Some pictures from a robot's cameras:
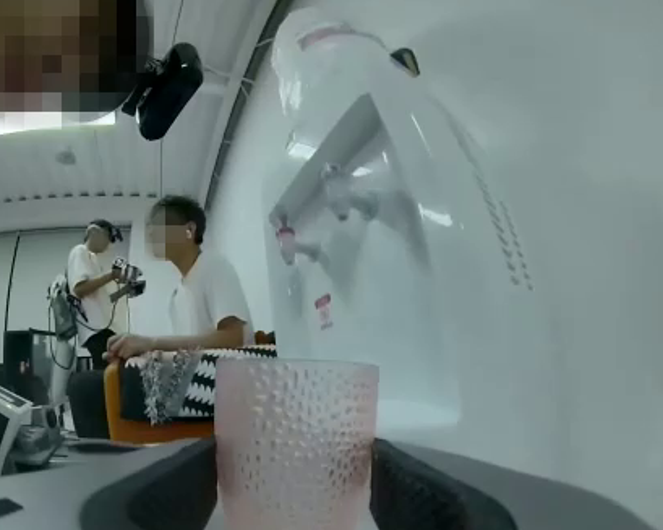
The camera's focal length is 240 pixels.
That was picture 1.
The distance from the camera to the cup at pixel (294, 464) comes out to 7.5 cm.
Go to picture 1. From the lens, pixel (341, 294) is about 26.6 cm away.
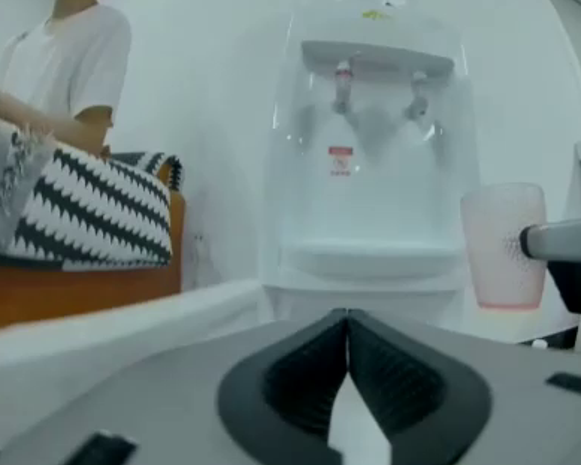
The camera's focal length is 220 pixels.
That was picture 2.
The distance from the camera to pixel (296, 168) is 27.5 cm.
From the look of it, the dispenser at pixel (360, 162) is 26.1 cm from the camera.
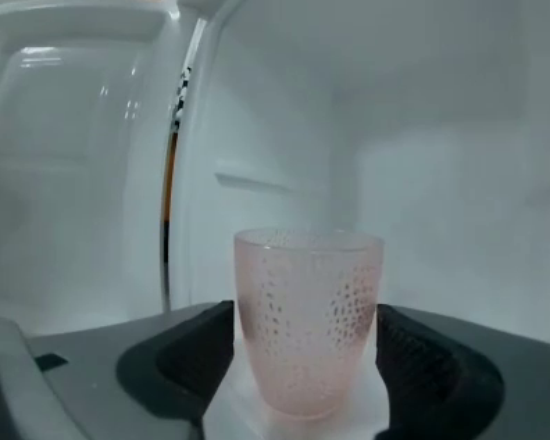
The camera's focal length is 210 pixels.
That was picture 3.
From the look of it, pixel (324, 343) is 8.1 cm from the camera.
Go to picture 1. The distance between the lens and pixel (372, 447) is 8.9 cm.
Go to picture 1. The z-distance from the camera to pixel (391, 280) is 21.7 cm.
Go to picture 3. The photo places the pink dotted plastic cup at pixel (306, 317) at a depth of 7.9 cm.
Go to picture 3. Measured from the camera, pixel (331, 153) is 23.4 cm away.
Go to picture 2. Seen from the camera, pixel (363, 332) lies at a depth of 9.0 cm.
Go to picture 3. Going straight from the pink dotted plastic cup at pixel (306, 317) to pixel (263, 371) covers 4.0 cm.
